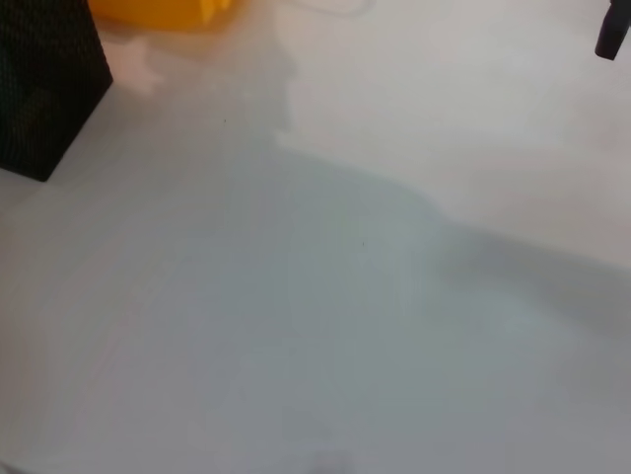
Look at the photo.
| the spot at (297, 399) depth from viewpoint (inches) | 9.8 |
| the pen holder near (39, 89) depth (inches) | 10.9 |
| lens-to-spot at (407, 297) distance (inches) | 10.7 |
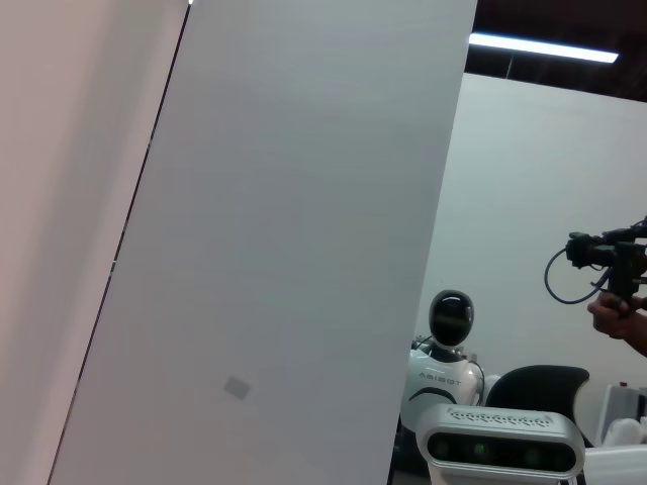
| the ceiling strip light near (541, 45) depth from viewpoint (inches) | 160.1 |
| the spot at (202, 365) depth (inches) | 30.1 |
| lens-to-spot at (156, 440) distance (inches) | 29.4 |
